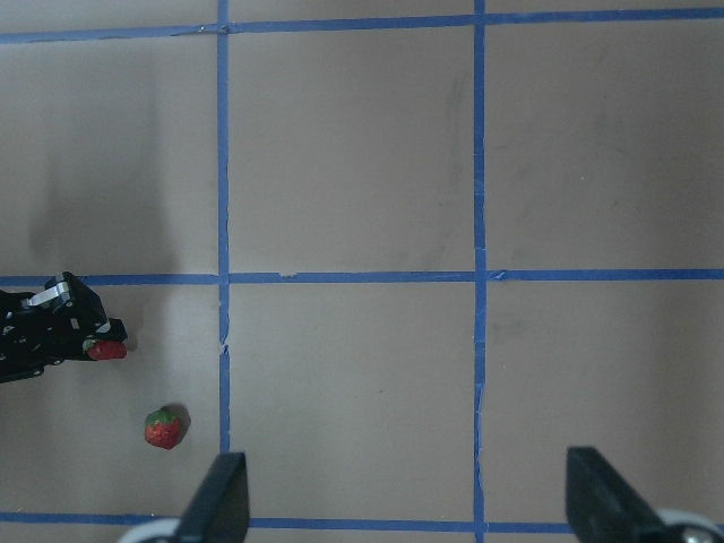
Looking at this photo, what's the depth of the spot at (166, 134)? 510 mm
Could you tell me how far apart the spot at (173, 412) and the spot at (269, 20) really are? 389 mm
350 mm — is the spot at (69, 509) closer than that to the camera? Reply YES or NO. NO
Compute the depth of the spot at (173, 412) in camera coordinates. 508 mm
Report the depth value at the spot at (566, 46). 487 mm
